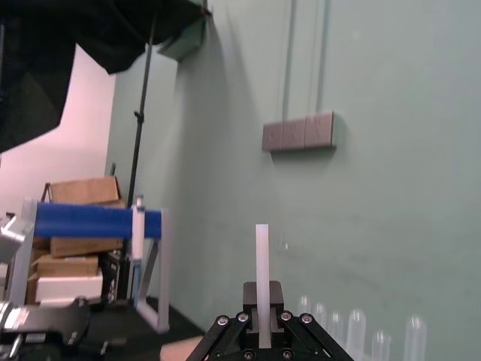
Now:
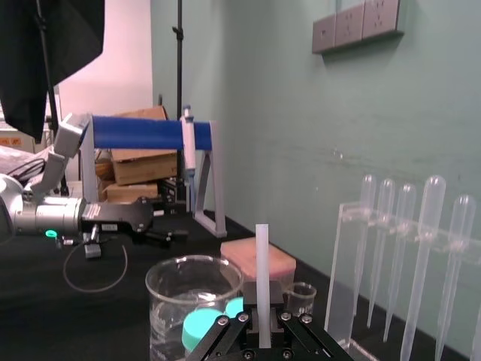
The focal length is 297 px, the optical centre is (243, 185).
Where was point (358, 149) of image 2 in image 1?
[301, 242]
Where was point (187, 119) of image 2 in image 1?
[139, 209]
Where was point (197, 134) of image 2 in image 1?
[147, 223]
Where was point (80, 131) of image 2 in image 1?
[21, 239]
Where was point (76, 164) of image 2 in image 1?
hidden
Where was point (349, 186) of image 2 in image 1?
[294, 277]
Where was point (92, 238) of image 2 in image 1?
[12, 355]
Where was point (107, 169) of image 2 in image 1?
[43, 239]
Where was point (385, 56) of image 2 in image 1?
[323, 163]
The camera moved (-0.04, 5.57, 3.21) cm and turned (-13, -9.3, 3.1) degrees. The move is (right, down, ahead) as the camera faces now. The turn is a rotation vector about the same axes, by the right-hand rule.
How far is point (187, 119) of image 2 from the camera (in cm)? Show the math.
In image 1: (139, 209)
Lens distortion: small
With the camera's turn undone = (139, 209) rotated by (13, 9.3, -3.1) degrees = (190, 146)
Shift in y = 146 - 119 = 27 px
Pixels from centre = 146 - 185 = -39 px
Depth = (focal length * move down - pixels from centre * move ahead) / shift = (297 * 5.57 - (-39) * 3.21) / 27 = (1654.29 - (-125.19)) / 27 = 1779.48 / 27 = 65.9 cm
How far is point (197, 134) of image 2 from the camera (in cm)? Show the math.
In image 1: (147, 223)
Lens distortion: small
With the camera's turn undone = (147, 223) rotated by (13, 9.3, -3.1) degrees = (199, 159)
Shift in y = 159 - 134 = 25 px
Pixels from centre = 159 - 185 = -26 px
Depth = (focal length * move down - pixels from centre * move ahead) / shift = (297 * 5.57 - (-26) * 3.21) / 25 = (1654.29 - (-83.46)) / 25 = 1737.75 / 25 = 69.5 cm
